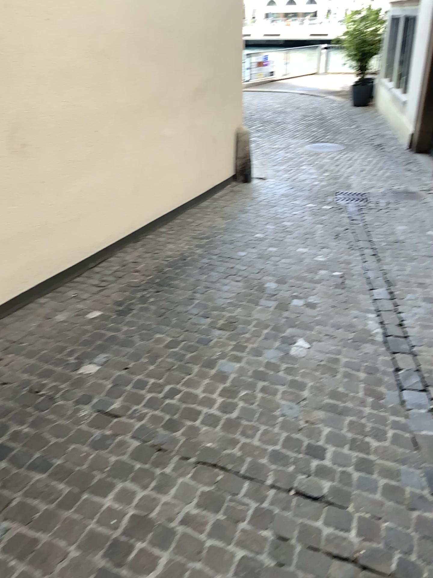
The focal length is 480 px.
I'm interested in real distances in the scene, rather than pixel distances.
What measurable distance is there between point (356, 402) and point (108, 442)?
1195 millimetres

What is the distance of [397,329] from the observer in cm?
301

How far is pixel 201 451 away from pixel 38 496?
2.13 feet

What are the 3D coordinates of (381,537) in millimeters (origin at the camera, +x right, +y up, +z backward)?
(572, -879, -1659)

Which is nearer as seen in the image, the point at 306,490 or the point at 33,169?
the point at 306,490

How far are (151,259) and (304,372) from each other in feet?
5.99

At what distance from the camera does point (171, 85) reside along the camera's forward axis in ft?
15.0

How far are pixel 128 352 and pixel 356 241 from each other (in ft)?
8.83

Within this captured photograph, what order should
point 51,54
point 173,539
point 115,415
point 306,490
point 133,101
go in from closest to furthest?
point 173,539 → point 306,490 → point 115,415 → point 51,54 → point 133,101

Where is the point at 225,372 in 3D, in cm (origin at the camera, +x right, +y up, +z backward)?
(5, -48, -256)

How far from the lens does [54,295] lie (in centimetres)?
331

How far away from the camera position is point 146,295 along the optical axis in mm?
3350

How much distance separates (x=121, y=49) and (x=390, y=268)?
275 cm

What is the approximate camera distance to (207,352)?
8.95ft

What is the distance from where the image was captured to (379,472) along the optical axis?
1.94 meters

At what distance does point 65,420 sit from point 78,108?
7.24 ft

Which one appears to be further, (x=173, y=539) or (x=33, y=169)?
(x=33, y=169)

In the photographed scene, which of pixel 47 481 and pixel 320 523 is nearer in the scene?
pixel 320 523

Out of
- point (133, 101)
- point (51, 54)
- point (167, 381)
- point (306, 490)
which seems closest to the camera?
point (306, 490)

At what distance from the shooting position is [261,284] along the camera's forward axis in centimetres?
358

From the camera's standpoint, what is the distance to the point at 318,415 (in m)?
2.26

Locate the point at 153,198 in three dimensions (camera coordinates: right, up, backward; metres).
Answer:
(-0.60, 0.80, -4.60)

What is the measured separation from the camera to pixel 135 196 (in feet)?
14.1
